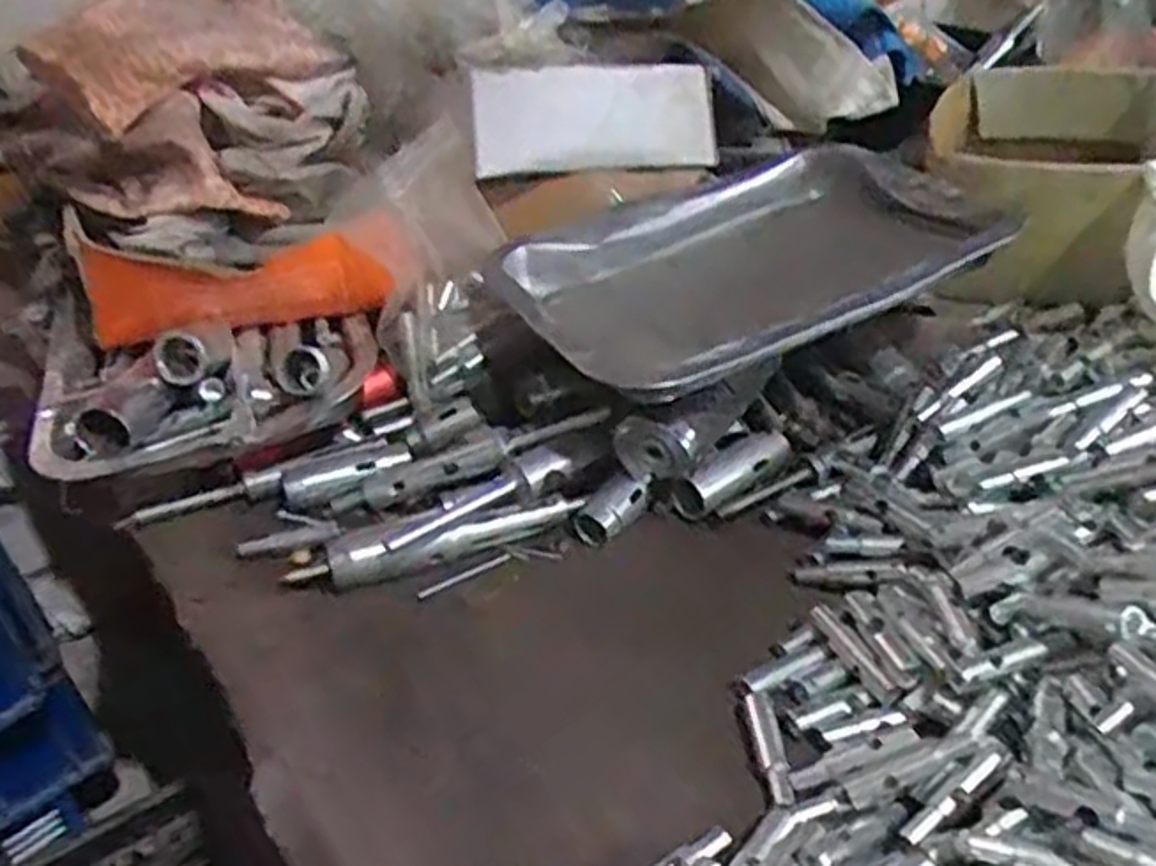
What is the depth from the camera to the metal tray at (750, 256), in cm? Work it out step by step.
Opposite edges: (485, 280), (1019, 216)
True span across the view: about 29.9 cm
Span in the image = sqrt((1019 - 485)^2 + (280 - 216)^2) = 538 px
Focal length: about 1040 px
Distance from the camera = focal length * true span / span in the image = 1040 * 29.9 / 538 = 57.8 cm
